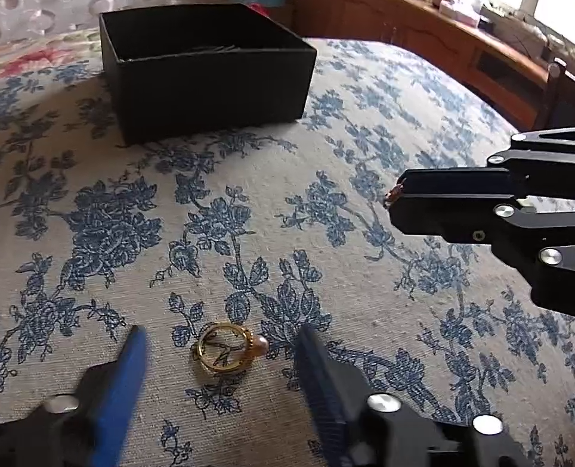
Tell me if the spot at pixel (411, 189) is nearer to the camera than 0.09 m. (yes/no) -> no
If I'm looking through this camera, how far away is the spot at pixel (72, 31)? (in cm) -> 153 cm from the camera.
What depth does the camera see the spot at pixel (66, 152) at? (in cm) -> Around 19 cm.
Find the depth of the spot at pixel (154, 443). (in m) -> The depth is 0.11 m.
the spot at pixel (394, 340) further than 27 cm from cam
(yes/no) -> no
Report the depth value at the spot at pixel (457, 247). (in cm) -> The spot at pixel (457, 247) sits about 21 cm away.
